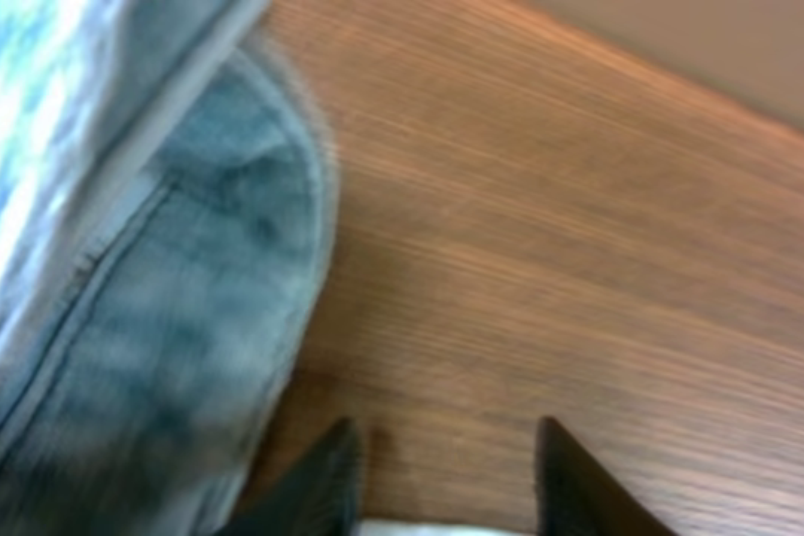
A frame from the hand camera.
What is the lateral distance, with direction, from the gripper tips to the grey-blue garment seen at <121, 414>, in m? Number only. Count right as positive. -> -0.061
